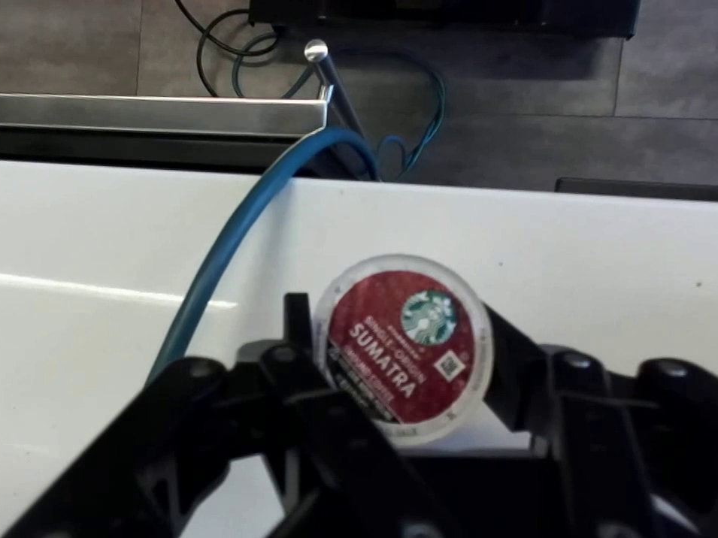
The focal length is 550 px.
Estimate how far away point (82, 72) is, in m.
1.223
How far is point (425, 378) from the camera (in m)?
0.140
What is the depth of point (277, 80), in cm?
112.4
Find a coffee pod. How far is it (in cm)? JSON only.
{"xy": [404, 349], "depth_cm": 14.2}
